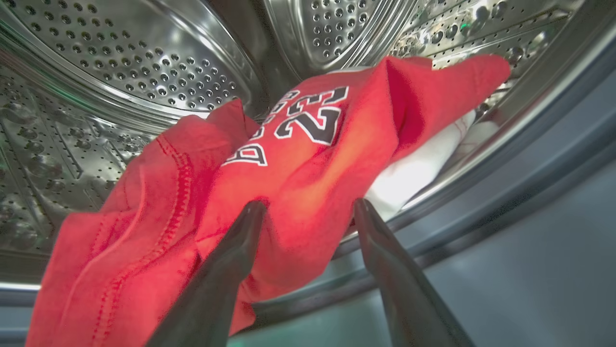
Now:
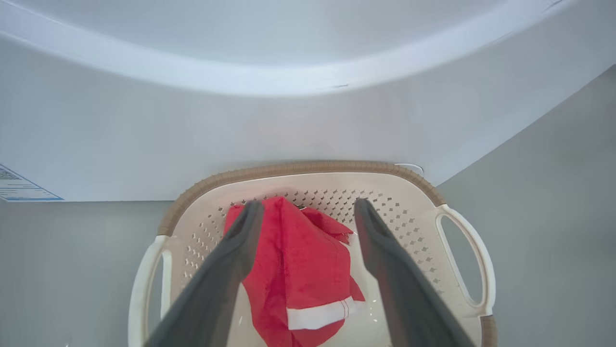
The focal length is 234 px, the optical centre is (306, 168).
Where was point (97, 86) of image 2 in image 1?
out of view
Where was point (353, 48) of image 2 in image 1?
out of view
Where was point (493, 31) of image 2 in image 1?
out of view
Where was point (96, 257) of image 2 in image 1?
out of view
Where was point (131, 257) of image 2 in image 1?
out of view
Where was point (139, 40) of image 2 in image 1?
out of view
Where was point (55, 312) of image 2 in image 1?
out of view
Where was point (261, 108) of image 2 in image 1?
out of view
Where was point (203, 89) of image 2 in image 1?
out of view
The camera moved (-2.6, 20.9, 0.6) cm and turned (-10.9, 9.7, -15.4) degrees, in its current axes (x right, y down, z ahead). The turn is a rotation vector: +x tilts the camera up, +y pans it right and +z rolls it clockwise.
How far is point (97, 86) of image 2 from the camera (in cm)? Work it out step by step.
Same point in image 1: out of view, so can't triangulate
Depth by eye ≈ 14.0 cm
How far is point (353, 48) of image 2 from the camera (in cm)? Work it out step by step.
Same point in image 1: out of view, so can't triangulate
Depth by eye ≈ 15.2 cm
